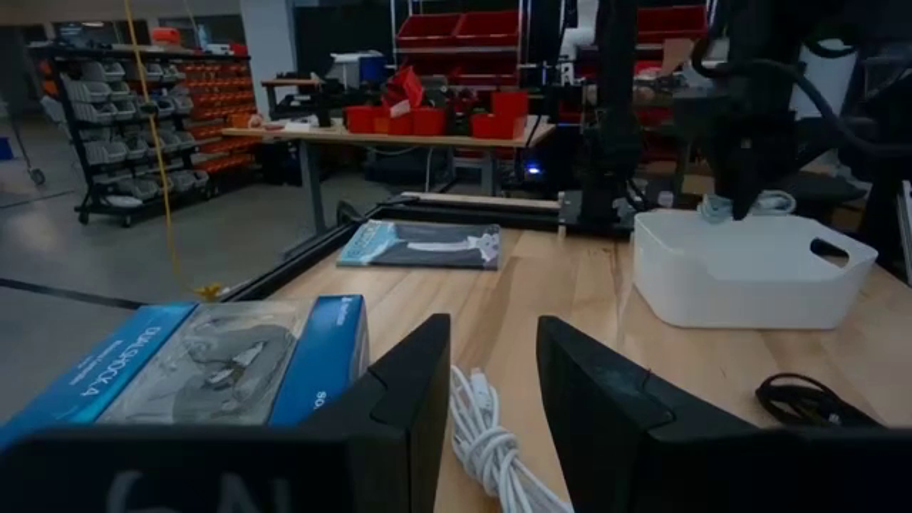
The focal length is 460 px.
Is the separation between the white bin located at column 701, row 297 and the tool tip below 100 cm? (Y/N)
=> Y
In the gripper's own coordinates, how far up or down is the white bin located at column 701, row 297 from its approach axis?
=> 13.0 cm down
